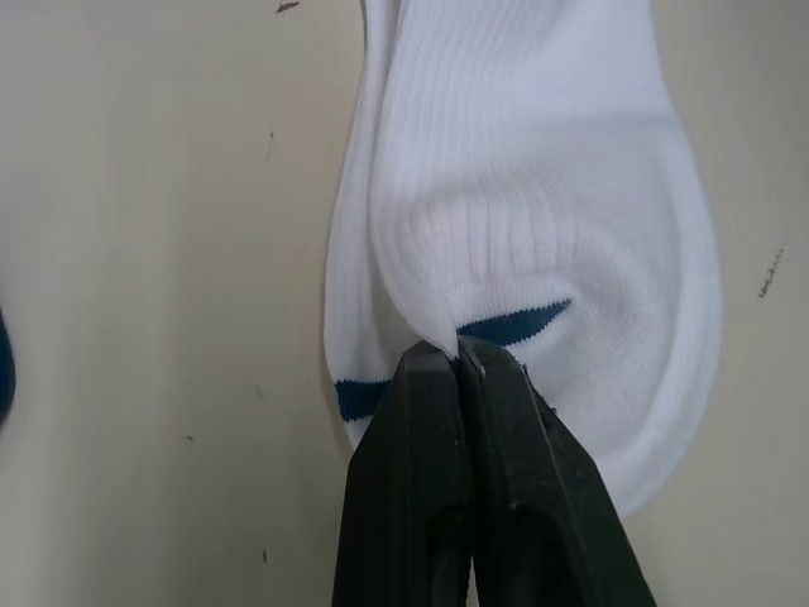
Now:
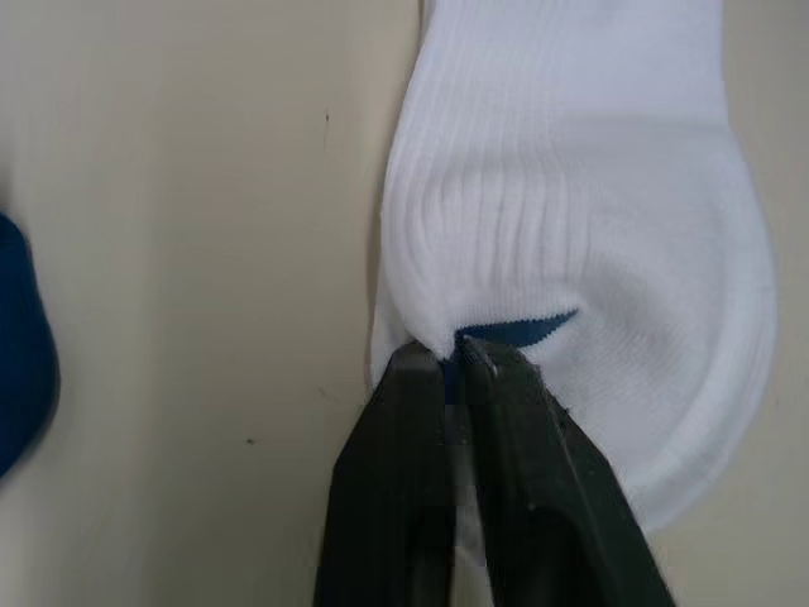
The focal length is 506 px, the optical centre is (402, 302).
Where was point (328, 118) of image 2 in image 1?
[277, 130]
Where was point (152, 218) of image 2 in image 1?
[112, 226]
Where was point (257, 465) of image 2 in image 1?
[202, 452]
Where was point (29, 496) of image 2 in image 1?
out of view
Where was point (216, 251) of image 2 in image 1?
[170, 255]
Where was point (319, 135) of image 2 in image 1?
[268, 147]
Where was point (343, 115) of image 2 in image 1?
[291, 127]
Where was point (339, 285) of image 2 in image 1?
[281, 284]
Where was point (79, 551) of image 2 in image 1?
[34, 534]
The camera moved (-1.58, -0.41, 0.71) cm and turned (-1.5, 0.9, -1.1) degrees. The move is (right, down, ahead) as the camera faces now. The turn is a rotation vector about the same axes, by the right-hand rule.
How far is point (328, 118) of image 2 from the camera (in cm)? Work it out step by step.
Match in image 1: (277, 130)
Lens distortion: small
Without the rotation = (277, 130) rotated by (1.5, -0.9, 1.1) degrees = (271, 112)
Disparity in x = 271 - 328 = -57 px
Pixels from centre = 271 - 402 = -131 px
Depth = (focal length × move right - pixels from centre × move ahead) / disparity = (506 × (-1.58) - (-131) × 0.71) / (-57) = (-799.48 - (-93.01)) / (-57) = -706.47 / (-57) = 12.4 cm
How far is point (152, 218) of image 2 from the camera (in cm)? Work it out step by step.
Match in image 1: (112, 226)
Lens distortion: small
Without the rotation = (112, 226) rotated by (1.5, -0.9, 1.1) degrees = (102, 206)
Disparity in x = 102 - 152 = -50 px
Pixels from centre = 102 - 402 = -300 px
Depth = (focal length × move right - pixels from centre × move ahead) / disparity = (506 × (-1.58) - (-300) × 0.71) / (-50) = (-799.48 - (-213)) / (-50) = -586.48 / (-50) = 11.7 cm
